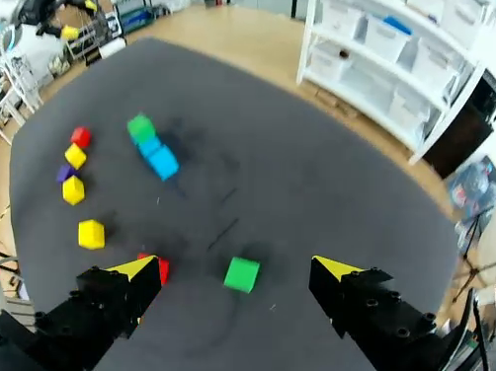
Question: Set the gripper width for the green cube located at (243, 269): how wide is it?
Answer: approximately 0.03 m

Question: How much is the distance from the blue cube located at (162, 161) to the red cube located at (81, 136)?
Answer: approximately 0.22 m

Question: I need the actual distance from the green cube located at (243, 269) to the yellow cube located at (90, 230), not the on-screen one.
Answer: approximately 0.21 m

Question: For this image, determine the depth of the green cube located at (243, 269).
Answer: approximately 0.21 m

